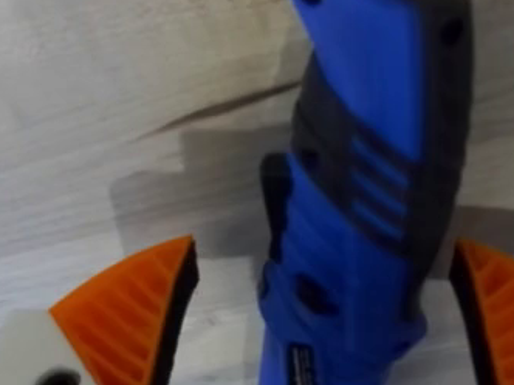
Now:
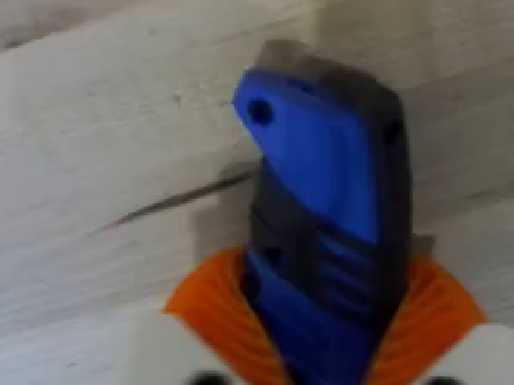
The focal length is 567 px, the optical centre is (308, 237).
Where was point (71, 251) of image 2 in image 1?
[111, 159]
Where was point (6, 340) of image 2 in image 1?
[41, 253]
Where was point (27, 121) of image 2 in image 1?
[69, 13]
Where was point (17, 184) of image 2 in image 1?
[57, 84]
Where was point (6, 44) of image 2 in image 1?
out of view
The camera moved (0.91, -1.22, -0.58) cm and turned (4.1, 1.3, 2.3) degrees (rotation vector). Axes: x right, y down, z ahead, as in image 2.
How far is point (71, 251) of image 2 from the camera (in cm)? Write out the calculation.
Match in image 1: (111, 159)
Lens distortion: small
Corrected for the turn = (111, 159) rotated by (-4.1, -1.3, -2.3) degrees = (96, 208)
Parallax in y = 208 − 251 = -43 px
Pixels from centre = 208 − 237 = -29 px
Depth = (focal length × move down − pixels from centre × move ahead) ÷ parallax = (567 × (-1.22) − (-29) × (-0.58)) ÷ (-43) = (-691.74 − 16.82) ÷ (-43) = -708.56 ÷ (-43) = 16.5 cm
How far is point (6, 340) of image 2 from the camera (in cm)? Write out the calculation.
Match in image 1: (41, 253)
Lens distortion: small
Corrected for the turn = (41, 253) rotated by (-4.1, -1.3, -2.3) degrees = (25, 305)
Parallax in y = 305 − 340 = -35 px
Pixels from centre = 305 − 237 = 68 px
Depth = (focal length × move down − pixels from centre × move ahead) ÷ parallax = (567 × (-1.22) − 68 × (-0.58)) ÷ (-35) = (-691.74 − (-39.44)) ÷ (-35) = -652.3 ÷ (-35) = 18.6 cm
